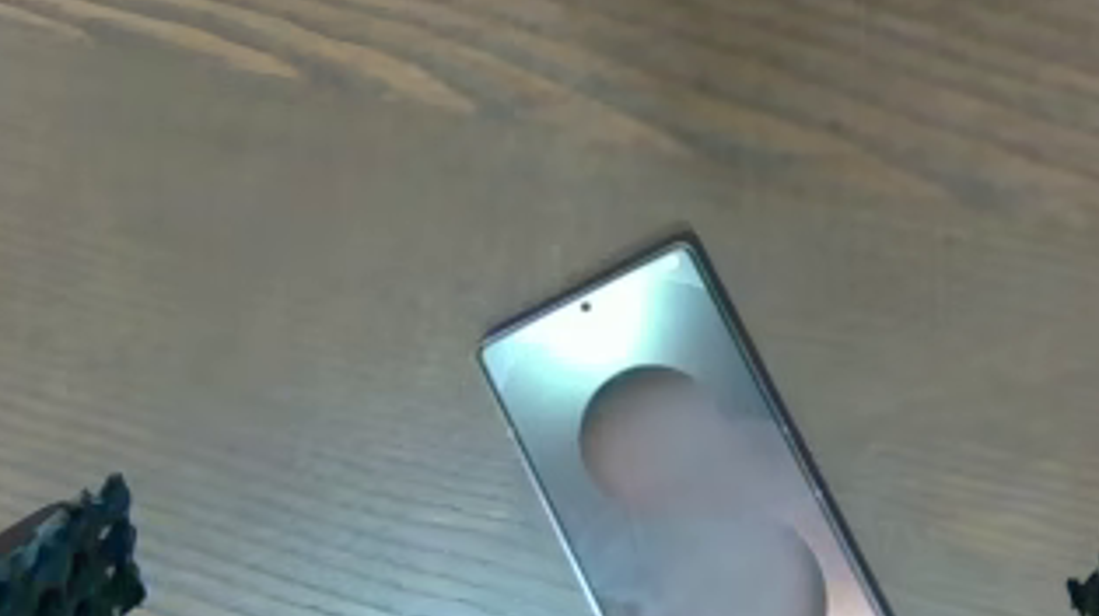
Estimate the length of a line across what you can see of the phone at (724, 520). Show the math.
Physical size ≈ 8.0 cm
Opposite edges: (587, 591), (817, 473)
Size in pixels = √((817 − 587)² + (591 − 473)²) = 259 px
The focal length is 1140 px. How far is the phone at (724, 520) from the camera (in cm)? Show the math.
Distance = focal length × physical size / size in pixels = 1140 × 8.0 / 259 = 35.2 cm
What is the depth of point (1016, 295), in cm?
37.4
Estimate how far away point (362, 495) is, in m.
0.361
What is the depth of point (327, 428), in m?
0.365
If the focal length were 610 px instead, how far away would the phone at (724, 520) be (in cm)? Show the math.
Distance = focal length × physical size / size in pixels = 610 × 8.0 / 259 = 18.8 cm
